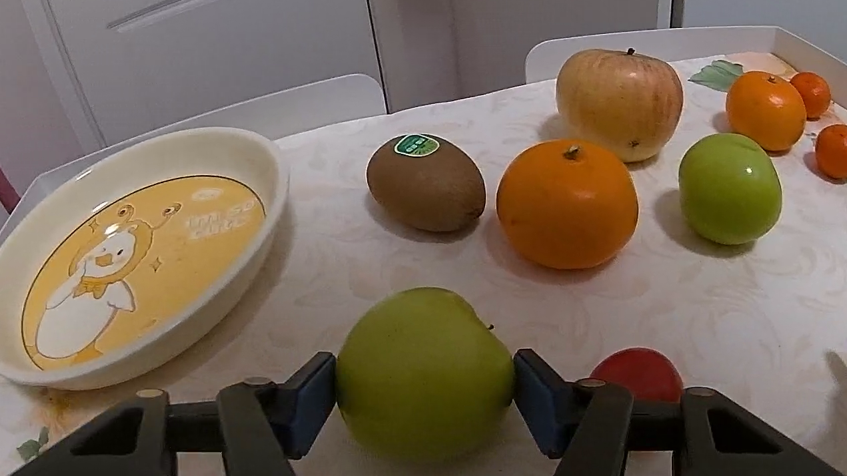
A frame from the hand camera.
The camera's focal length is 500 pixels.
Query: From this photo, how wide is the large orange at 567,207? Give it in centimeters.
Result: 6.0 centimeters
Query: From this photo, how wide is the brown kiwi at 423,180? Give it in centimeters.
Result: 5.6 centimeters
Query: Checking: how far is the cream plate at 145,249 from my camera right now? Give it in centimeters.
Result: 25.3 centimeters
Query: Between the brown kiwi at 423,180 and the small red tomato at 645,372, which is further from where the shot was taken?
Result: the brown kiwi
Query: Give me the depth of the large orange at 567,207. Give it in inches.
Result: 7.4 inches
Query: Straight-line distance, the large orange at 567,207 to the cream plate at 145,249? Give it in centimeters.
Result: 22.5 centimeters
